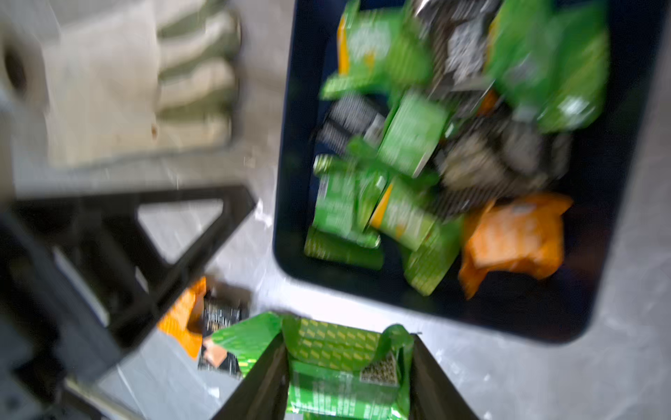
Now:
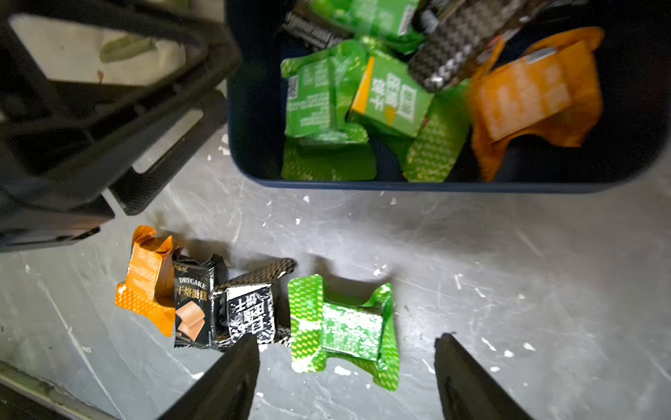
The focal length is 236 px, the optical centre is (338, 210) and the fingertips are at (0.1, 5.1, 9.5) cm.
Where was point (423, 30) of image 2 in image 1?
[435, 167]
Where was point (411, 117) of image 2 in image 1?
[414, 236]
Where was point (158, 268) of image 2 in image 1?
[192, 304]
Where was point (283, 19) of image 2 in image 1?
[320, 133]
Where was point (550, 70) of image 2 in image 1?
[528, 222]
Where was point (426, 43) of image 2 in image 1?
[435, 186]
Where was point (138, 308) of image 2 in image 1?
[169, 330]
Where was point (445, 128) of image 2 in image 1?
[440, 246]
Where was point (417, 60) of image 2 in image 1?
[426, 197]
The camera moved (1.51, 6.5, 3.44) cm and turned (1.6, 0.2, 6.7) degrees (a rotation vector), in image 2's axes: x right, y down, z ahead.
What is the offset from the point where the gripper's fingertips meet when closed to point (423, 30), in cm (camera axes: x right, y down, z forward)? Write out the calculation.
In image 1: (435, 167)
Lens distortion: small
With the camera's turn undone = (435, 167) rotated by (-1.6, -0.2, -6.7) degrees = (428, 163)
Parallax in y = 163 - 30 = 133 px
Pixels from centre = 163 - 210 = -47 px
Depth = (focal length × move down - pixels from centre × move ahead) / parallax = (236 × 6.5 - (-47) × 3.44) / 133 = (1534 - (-161.68)) / 133 = 1695.68 / 133 = 12.7 cm
Right of the camera ≈ 4.5 cm
Down from the camera ≈ -9.0 cm
Offset = (right, down, depth) - fingertips = (4.5, -9.0, 12.7) - (0.1, 5.1, 9.5) = (4.4, -14.1, 3.2) cm
Between the fingers? no
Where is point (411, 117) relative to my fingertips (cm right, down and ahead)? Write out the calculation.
In image 1: (414, 236)
Lens distortion: small, but non-square pixels can throw off triangulation
Depth by eye ≈ 13.8 cm
Right of the camera ≈ 4.2 cm
Down from the camera ≈ -5.1 cm
Offset = (right, down, depth) - fingertips = (4.2, -5.1, 13.8) - (0.1, 5.1, 9.5) = (4.1, -10.2, 4.3) cm
Between the fingers? no
